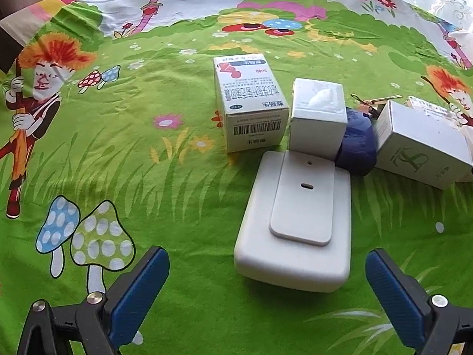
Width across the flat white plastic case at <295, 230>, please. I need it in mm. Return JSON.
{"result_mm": 60}
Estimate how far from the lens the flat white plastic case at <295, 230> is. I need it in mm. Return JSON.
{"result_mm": 119}
